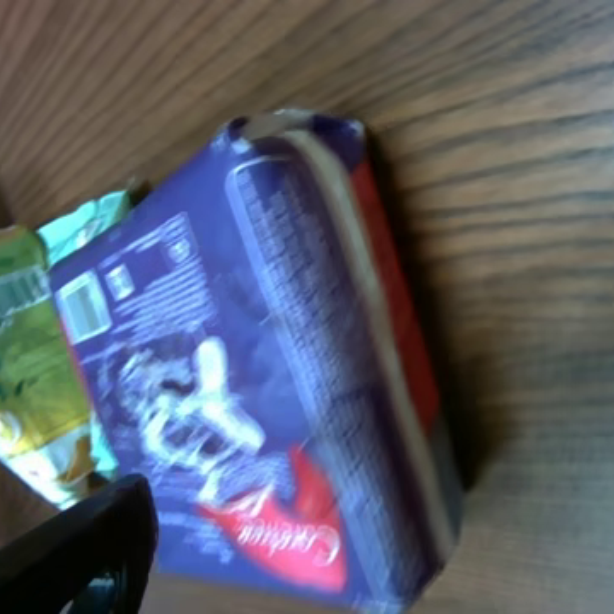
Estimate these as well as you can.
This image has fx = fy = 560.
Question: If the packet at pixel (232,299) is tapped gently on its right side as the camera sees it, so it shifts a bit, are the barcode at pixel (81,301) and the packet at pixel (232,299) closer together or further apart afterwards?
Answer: Closer together.

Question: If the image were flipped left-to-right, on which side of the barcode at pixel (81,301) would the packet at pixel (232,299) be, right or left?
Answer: Left.

